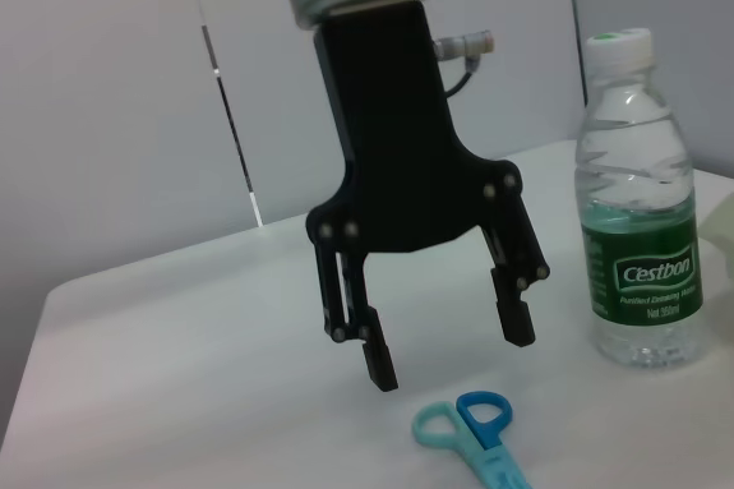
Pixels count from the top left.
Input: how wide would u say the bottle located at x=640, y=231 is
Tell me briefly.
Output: Just about 5.8 centimetres.
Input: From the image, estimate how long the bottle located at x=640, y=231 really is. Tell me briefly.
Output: Estimated 17.6 centimetres.
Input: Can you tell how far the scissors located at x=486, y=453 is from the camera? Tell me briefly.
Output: 36.9 centimetres, roughly.
